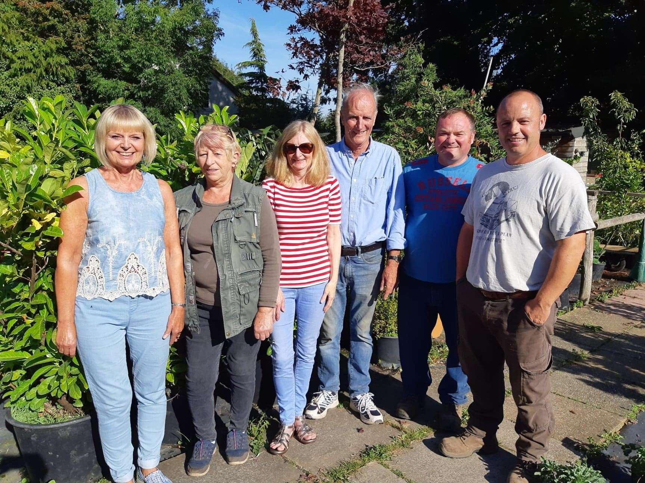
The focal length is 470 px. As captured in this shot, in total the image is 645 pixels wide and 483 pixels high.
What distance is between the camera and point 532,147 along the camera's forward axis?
2352 millimetres

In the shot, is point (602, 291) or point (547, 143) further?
point (547, 143)

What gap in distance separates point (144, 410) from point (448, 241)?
78.0 inches

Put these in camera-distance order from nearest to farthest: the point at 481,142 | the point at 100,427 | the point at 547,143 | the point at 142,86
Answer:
the point at 100,427, the point at 481,142, the point at 547,143, the point at 142,86

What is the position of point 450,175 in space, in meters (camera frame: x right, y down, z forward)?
(0.80, -0.41, 2.92)

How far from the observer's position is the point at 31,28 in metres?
15.9

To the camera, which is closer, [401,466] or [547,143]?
[401,466]

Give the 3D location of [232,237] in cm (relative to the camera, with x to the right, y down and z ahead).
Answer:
(-47, -2, 240)

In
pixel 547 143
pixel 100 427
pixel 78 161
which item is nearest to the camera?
pixel 100 427

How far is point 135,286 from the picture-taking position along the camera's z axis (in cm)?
219

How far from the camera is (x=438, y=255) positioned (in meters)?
2.92

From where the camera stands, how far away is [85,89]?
688 inches

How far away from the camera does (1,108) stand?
14867mm

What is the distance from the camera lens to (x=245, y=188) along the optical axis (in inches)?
98.1

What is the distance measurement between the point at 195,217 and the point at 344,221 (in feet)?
3.18

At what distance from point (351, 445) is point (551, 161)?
202cm

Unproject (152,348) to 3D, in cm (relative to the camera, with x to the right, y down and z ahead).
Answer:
(-85, 53, 232)

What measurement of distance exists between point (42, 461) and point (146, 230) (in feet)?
4.47

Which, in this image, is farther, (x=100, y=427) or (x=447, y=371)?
(x=447, y=371)

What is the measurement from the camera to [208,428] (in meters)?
2.66

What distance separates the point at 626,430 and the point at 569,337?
5.51ft

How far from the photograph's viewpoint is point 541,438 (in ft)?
8.16

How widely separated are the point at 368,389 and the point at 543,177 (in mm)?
1899
